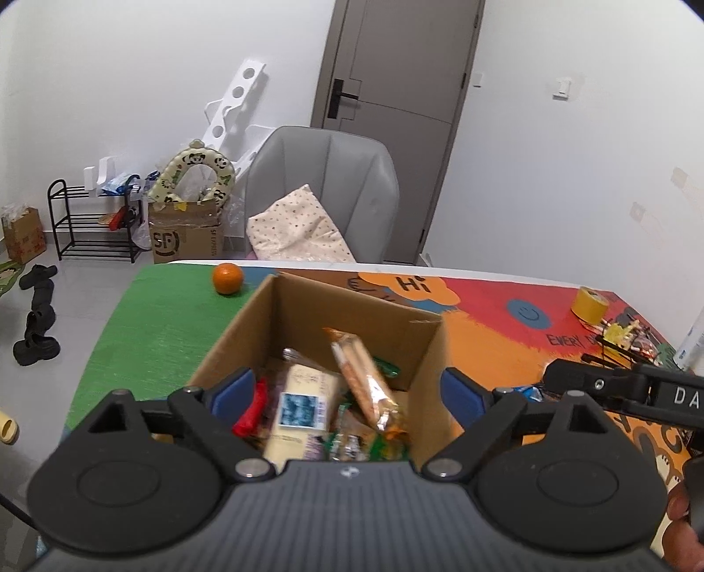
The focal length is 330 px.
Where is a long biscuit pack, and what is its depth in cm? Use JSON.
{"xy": [363, 380], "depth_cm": 23.9}
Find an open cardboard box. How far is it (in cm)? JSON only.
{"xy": [352, 317], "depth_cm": 28.9}
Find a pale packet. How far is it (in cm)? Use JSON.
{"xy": [301, 407], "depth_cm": 22.5}
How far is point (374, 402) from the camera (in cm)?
22.7
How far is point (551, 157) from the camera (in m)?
1.080
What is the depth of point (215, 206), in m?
1.519
